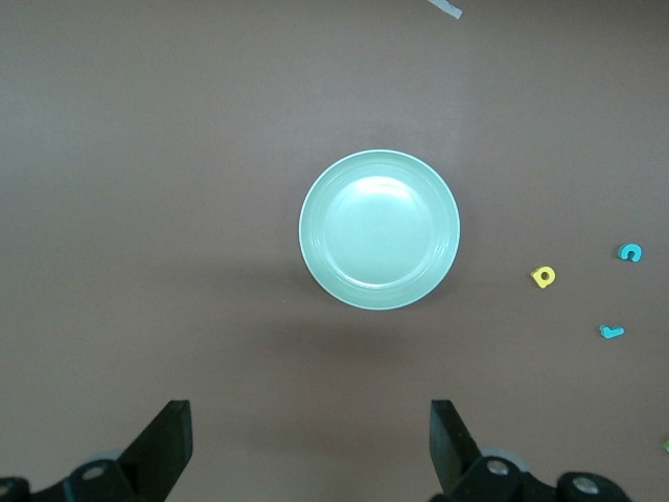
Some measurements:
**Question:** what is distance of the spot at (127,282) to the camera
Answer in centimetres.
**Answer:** 54.4 cm

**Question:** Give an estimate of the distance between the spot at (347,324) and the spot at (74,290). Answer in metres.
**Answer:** 0.375 m

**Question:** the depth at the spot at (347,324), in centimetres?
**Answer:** 54.1 cm

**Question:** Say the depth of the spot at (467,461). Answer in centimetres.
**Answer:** 11.3 cm

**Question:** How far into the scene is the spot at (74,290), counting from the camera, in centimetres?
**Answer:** 54.8 cm

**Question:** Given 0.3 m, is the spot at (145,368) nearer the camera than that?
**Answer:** no

